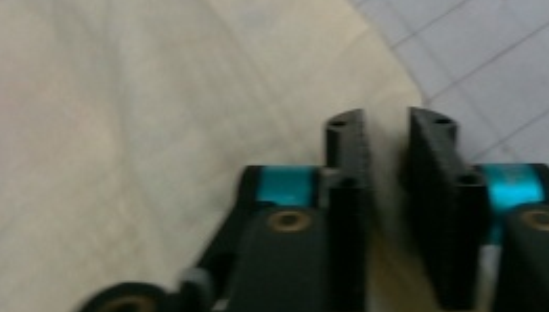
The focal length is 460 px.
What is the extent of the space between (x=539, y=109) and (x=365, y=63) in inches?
1.74

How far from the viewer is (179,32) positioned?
0.14 metres

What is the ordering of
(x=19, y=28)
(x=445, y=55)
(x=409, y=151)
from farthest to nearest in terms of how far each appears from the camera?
(x=19, y=28) > (x=445, y=55) > (x=409, y=151)

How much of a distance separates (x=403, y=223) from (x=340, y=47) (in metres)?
0.05

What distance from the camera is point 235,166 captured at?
0.370 feet

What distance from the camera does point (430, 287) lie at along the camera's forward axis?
8.5 centimetres

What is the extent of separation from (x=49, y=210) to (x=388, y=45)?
10.4 centimetres

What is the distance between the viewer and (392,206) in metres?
0.09

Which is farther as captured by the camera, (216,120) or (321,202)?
(216,120)

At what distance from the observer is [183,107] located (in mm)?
129

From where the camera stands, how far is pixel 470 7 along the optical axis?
0.12 m

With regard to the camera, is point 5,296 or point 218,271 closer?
point 218,271

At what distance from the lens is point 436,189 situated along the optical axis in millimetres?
77

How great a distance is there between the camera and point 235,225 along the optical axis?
79 millimetres

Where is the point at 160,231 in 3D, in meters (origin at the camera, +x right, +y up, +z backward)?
(-0.027, -0.018, -0.115)

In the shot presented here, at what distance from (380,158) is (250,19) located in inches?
2.47

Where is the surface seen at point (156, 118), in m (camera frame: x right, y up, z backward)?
(-0.032, 0.011, -0.131)

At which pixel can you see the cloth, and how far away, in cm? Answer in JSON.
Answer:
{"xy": [124, 91], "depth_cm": 14.3}
